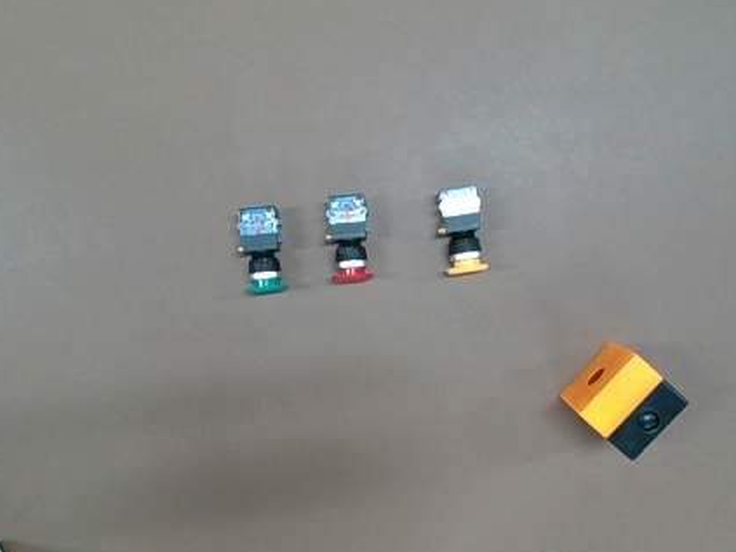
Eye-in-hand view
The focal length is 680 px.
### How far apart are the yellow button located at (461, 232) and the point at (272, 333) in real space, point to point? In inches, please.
Straight line: 8.1 in.

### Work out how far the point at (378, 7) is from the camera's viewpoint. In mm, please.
The point at (378, 7) sits about 634 mm away.

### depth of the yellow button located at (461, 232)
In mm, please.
The camera is 622 mm from the yellow button located at (461, 232).

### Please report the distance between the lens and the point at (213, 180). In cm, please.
Close to 65.0 cm.

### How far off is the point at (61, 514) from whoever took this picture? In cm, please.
Somewhere near 67.4 cm.

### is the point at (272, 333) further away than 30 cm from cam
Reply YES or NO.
YES

